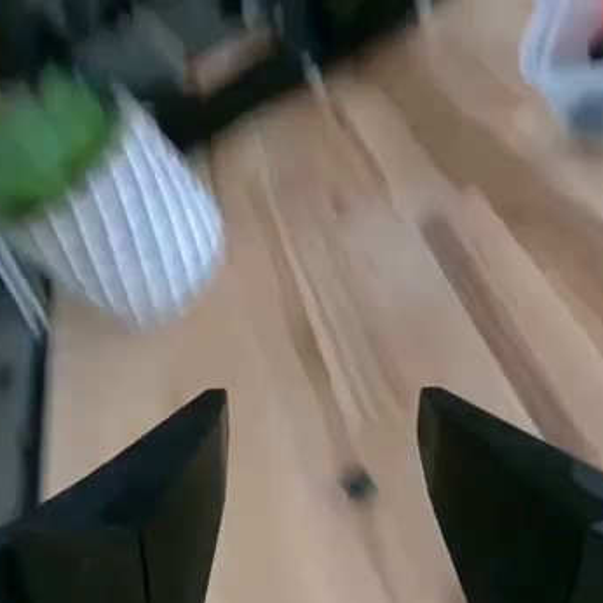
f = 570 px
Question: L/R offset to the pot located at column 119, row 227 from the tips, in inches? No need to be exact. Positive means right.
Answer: -4

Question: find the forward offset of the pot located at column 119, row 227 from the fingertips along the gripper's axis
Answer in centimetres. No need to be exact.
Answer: 27

